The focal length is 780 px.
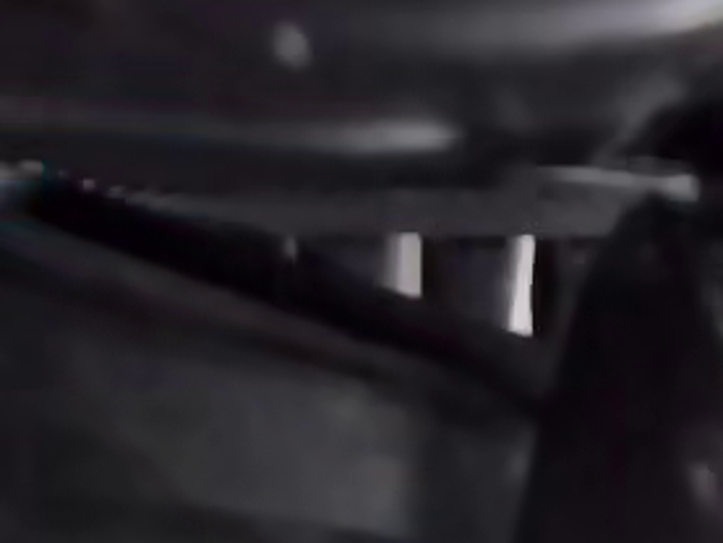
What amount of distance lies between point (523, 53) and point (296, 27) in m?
0.014

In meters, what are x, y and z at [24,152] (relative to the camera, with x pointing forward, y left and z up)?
(0.063, 0.025, 0.009)

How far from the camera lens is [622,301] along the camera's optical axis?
6.1 centimetres

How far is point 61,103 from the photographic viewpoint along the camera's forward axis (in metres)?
0.058

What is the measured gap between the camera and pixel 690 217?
5.8 centimetres

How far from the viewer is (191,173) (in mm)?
62

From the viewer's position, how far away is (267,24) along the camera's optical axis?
51mm

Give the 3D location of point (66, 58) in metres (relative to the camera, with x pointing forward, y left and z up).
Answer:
(0.055, 0.019, 0.014)

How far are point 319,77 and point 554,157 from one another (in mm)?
17

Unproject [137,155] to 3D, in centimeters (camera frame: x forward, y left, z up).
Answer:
(6.1, 1.7, 0.8)

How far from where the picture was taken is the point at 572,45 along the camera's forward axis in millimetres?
48

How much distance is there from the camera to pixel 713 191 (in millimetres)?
57

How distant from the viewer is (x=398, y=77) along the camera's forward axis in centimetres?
5.1

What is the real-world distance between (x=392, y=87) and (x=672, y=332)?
0.085 feet

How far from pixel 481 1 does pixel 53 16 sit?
0.088ft

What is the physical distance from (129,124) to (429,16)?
0.023 metres

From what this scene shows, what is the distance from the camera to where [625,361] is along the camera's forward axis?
0.060 m
